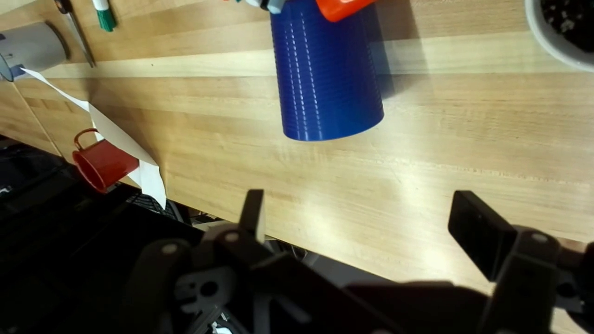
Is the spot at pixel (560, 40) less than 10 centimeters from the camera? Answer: no
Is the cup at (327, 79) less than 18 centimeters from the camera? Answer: no
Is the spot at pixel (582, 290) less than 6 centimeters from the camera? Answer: no
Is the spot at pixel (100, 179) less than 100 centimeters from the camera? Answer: yes
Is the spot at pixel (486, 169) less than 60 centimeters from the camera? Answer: yes
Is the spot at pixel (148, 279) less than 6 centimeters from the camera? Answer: no
